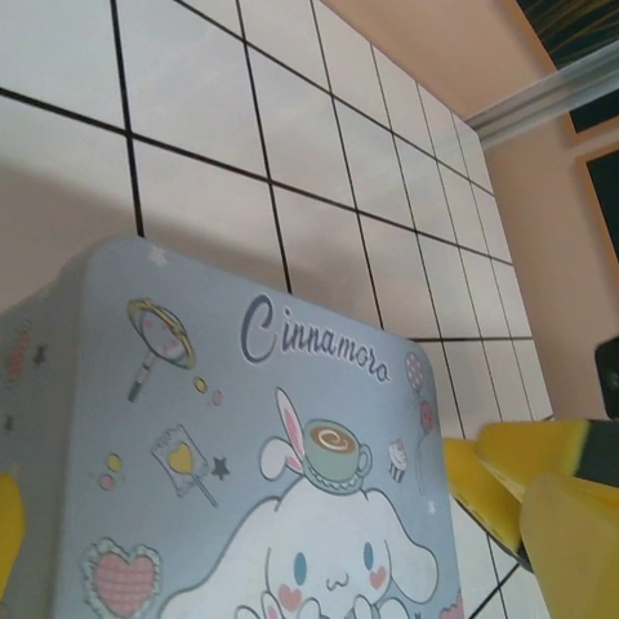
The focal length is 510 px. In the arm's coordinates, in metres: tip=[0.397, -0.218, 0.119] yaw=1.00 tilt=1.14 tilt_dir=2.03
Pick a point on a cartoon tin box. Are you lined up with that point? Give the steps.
Cartoon tin box: pixel (219, 445)
Where the gripper would land if lowered vertically: (167, 505)
Gap right in the image ≈ 0.014 m
Gap up in the image ≈ 0.015 m
Image right, in the arm's axes = (cos(yaw), sin(yaw)) = (cos(1.00), sin(1.00)) = (0.540, 0.841)
Image up, in the arm's axes = (-sin(yaw), cos(yaw)) = (-0.841, 0.540)
Move = gap right · image right + gap up · image up = 0.014 · (0.540, 0.841) + 0.015 · (-0.841, 0.540) = (-0.005, 0.020) m
New position = tip + move = (0.397, -0.218) + (-0.005, 0.020) = (0.392, -0.198) m
Length of the move = √((-0.005)² + 0.020²) = 0.021 m
Lined up (within 0.02 m)? 0.021 ≥ 0.02, so no
